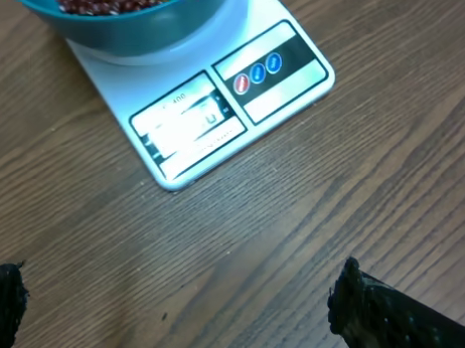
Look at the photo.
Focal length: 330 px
For a student exercise: find the displacement, in the gripper frame, from the fingertips to the scale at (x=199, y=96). No need to be exact. Answer: 1 centimeter right; 1 centimeter up; 17 centimeters forward
